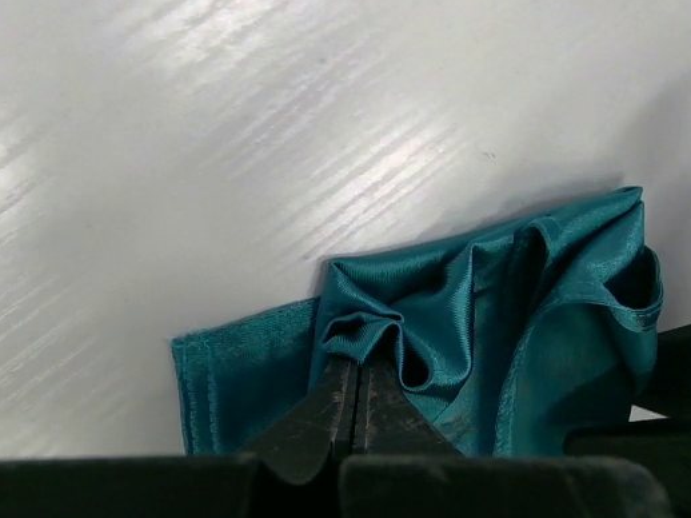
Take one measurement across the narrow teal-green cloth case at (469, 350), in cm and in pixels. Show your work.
Actual span ≈ 15.7 cm
Endpoints: (181, 421), (660, 304)
Span in the image = √((660 - 181)² + (421 - 304)²) = 493 px
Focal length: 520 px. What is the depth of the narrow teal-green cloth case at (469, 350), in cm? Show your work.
Distance = focal length × actual span / span in the image = 520 × 15.7 / 493 = 16.6 cm
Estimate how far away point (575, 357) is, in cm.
18.7
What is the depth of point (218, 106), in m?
0.120
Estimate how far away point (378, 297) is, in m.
0.151
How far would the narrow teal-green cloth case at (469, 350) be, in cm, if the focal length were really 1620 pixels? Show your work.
Distance = focal length × actual span / span in the image = 1620 × 15.7 / 493 = 51.6 cm
